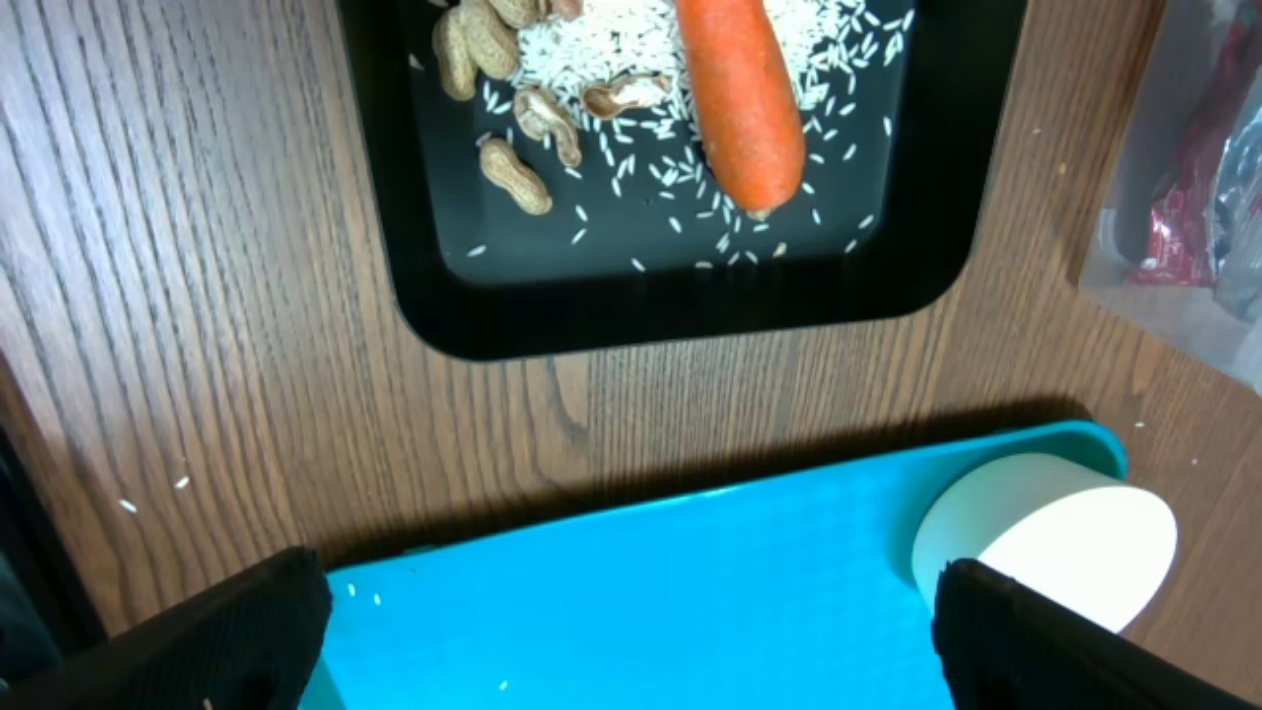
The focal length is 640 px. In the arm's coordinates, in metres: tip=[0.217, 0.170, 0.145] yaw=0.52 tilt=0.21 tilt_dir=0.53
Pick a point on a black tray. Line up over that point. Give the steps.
Black tray: pixel (549, 296)
Spot straight below the gripper: (542, 268)
Gap right in the picture ≈ 0.002 m
Gap up in the picture ≈ -0.009 m
Picture right, in the arm's axes = (cos(yaw), sin(yaw)) = (cos(0.52), sin(0.52)) = (0.868, 0.497)
Picture up, in the arm's axes = (-sin(yaw), cos(yaw)) = (-0.497, 0.868)
Move = gap right * picture right + gap up * picture up = 0.002 * (0.868, 0.497) + (-0.009) * (-0.497, 0.868) = (0.006, -0.007) m
Goal = tip + move = (0.217, 0.170) + (0.006, -0.007) = (0.223, 0.163) m
Length of the move = sqrt(0.006^2 + (-0.007)^2) = 0.009 m
Lined up to begin with (within 0.02 m)? 0.009 < 0.02, so yes
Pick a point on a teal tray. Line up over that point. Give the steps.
Teal tray: pixel (724, 598)
Spot straight below the gripper: (542, 268)
Gap right in the picture ≈ 0.084 m
Gap up in the picture ≈ -0.178 m
Picture right, in the arm's axes = (cos(yaw), sin(yaw)) = (cos(0.52), sin(0.52)) = (0.868, 0.497)
Picture up, in the arm's axes = (-sin(yaw), cos(yaw)) = (-0.497, 0.868)
Move = gap right * picture right + gap up * picture up = 0.084 * (0.868, 0.497) + (-0.178) * (-0.497, 0.868) = (0.161, -0.113) m
Goal = tip + move = (0.217, 0.170) + (0.161, -0.113) = (0.378, 0.057) m
Length of the move = sqrt(0.161^2 + (-0.113)^2) = 0.197 m
Lined up to begin with (within 0.02 m)? 0.197 >= 0.02, so no
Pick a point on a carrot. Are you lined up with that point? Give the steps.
Carrot: pixel (742, 87)
Spot straight below the gripper: (542, 268)
Gap right in the picture ≈ 0.059 m
Gap up in the picture ≈ 0.062 m
Picture right, in the arm's axes = (cos(yaw), sin(yaw)) = (cos(0.52), sin(0.52)) = (0.868, 0.497)
Picture up, in the arm's axes = (-sin(yaw), cos(yaw)) = (-0.497, 0.868)
Move = gap right * picture right + gap up * picture up = 0.059 * (0.868, 0.497) + 0.062 * (-0.497, 0.868) = (0.020, 0.083) m
Goal = tip + move = (0.217, 0.170) + (0.020, 0.083) = (0.237, 0.253) m
Length of the move = sqrt(0.020^2 + 0.083^2) = 0.085 m
Lined up (within 0.02 m)? 0.085 >= 0.02, so no
